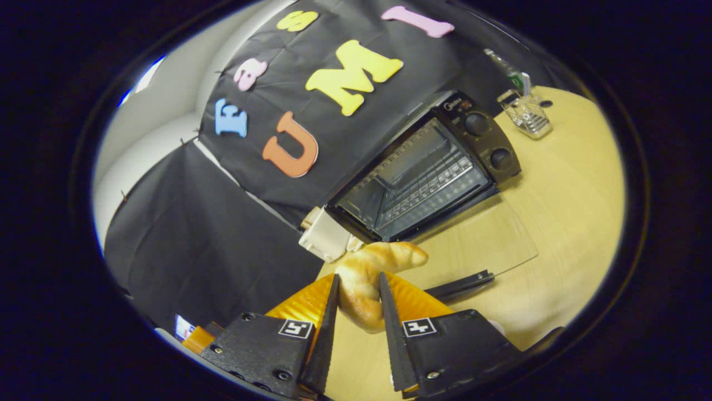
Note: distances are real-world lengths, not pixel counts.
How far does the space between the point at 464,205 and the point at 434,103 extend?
201 mm

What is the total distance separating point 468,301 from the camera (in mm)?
169

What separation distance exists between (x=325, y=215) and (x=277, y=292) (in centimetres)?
68.1

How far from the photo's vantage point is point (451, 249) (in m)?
0.26

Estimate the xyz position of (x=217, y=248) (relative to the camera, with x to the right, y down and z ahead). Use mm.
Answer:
(-836, 294, 793)

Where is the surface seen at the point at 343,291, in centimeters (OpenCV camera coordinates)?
(-1.1, 7.5, 12.2)

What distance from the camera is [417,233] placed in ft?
1.13

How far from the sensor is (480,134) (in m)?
0.20

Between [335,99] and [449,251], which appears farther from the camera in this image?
[335,99]

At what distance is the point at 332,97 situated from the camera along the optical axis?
0.60 m

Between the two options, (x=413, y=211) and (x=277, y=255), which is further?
(x=277, y=255)

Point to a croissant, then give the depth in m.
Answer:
[370,278], 0.129 m

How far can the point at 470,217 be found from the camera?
276mm

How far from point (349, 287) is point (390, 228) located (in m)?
0.28

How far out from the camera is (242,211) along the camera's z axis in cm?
81.2

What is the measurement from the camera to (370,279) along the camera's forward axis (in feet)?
0.42

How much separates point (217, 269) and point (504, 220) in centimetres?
120.6
